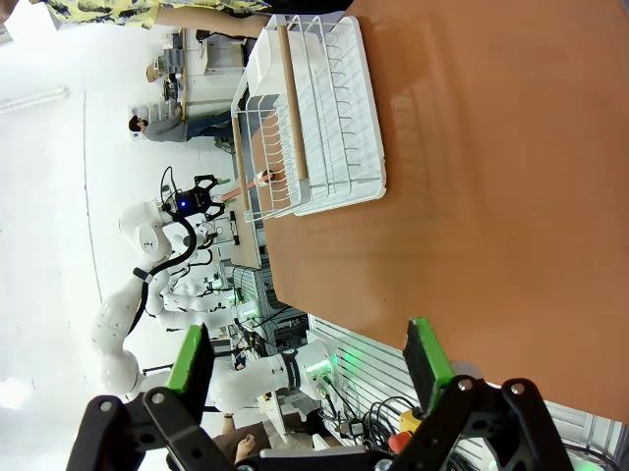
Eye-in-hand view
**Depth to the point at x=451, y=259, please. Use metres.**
0.436

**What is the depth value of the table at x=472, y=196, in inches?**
15.2

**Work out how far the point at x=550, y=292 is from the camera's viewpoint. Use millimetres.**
297

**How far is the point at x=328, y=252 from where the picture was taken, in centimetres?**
81.8

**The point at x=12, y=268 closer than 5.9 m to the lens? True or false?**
true

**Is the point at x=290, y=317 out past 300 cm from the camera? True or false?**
false

